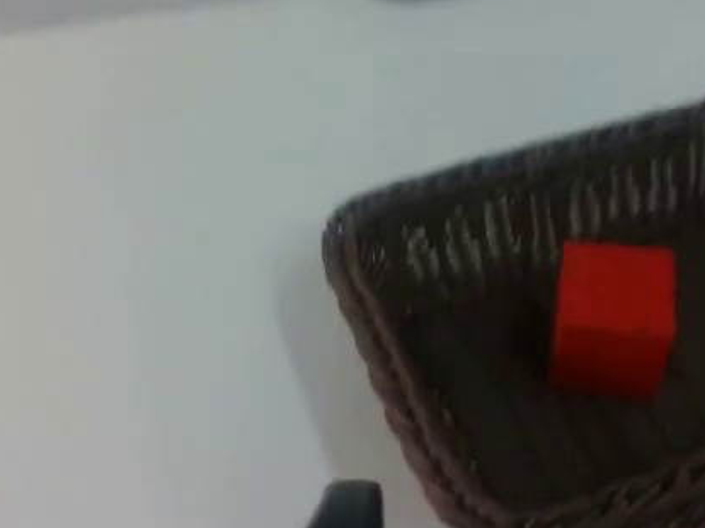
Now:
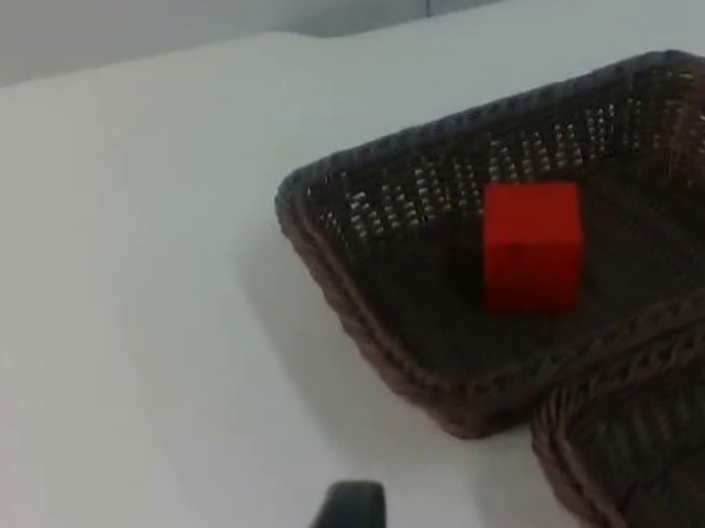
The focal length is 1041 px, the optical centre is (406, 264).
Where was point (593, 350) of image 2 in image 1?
[677, 488]
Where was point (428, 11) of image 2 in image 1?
out of view
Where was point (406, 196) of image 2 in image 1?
[471, 234]
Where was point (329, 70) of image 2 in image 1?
[396, 44]
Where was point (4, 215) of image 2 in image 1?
[18, 193]
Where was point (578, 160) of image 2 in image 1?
[673, 204]
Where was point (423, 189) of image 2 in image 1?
[492, 228]
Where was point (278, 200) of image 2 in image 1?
[326, 237]
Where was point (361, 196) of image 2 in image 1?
[421, 233]
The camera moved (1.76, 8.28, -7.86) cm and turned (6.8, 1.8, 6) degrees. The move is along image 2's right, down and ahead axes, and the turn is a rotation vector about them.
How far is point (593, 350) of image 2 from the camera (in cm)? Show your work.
Same point in image 1: (677, 488)
Lens distortion: small
Without the rotation = (677, 488) rotated by (-6.8, -1.8, -6) degrees = (679, 590)
Shift in y = 590 − 350 = 240 px
Pixels from centre = 590 − 264 = 326 px
Depth = (focal length × move down − pixels from centre × move ahead) ÷ shift = (1041 × 8.28 − 326 × (-7.86)) ÷ 240 = (8619.48 − (-2562.36)) ÷ 240 = 11181.84 ÷ 240 = 46.6 cm
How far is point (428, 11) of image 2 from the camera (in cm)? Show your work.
Same point in image 1: out of view, so can't triangulate
Depth ≈ 84.6 cm
